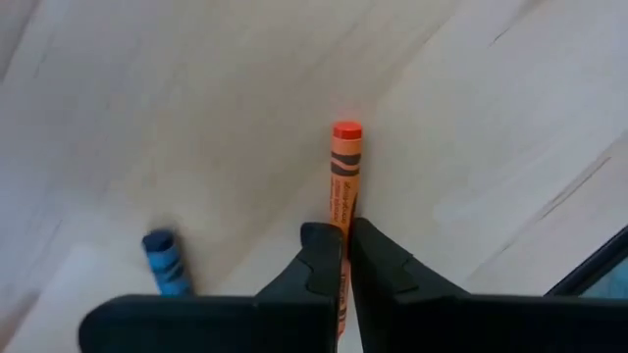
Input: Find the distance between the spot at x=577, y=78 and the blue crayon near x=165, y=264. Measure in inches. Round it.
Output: approximately 6 in
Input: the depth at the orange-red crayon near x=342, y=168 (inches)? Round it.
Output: approximately 4 in
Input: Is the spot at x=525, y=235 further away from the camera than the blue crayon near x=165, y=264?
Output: yes
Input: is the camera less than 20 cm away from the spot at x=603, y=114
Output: yes
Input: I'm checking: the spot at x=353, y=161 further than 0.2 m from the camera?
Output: no
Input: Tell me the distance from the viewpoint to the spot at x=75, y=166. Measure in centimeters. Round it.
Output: approximately 8 cm
